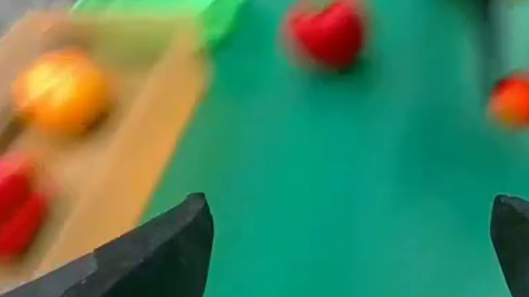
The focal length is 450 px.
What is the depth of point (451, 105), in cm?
34.4
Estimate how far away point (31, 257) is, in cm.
33.9
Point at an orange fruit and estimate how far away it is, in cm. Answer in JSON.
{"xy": [60, 89], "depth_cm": 37.0}
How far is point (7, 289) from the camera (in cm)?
32.7
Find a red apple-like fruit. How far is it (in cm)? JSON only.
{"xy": [327, 31], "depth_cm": 34.7}
